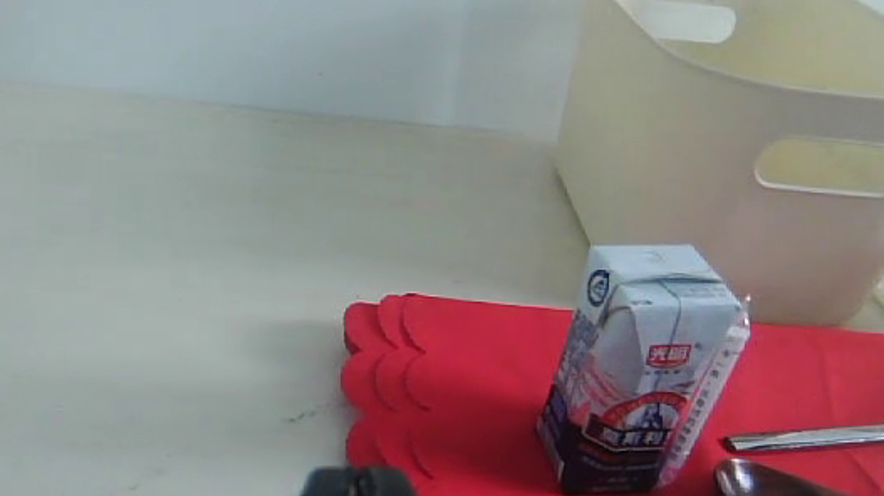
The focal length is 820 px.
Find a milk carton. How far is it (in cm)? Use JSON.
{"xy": [658, 332], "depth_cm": 29.5}
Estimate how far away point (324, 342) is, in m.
0.435
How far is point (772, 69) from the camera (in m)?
0.611
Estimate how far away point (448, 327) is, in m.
0.434
